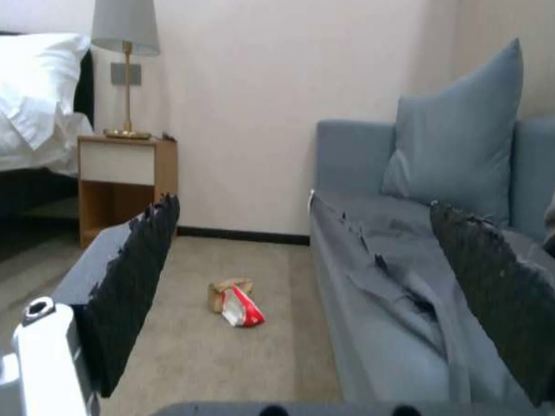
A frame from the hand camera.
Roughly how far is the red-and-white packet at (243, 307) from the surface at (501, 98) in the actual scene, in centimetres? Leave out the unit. 106.6
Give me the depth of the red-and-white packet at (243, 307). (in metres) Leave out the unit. 1.051
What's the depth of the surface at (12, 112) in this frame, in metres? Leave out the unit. 1.158
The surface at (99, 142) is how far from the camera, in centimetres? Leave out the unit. 148.0
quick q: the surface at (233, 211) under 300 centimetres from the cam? yes
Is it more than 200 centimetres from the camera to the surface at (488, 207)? no
